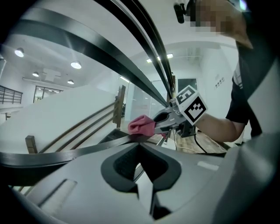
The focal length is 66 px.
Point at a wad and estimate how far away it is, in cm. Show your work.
Location: (141, 125)
Edges: (129, 123), (155, 126)
Span in pixels = sqrt((155 - 129)^2 + (126 - 123)^2) = 26 px
Actual span: about 8.3 cm
Depth = focal length * actual span / span in pixels = 66 * 8.3 / 26 = 21.1 cm
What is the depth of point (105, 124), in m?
1.43
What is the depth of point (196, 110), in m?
0.13
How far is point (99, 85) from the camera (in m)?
2.98
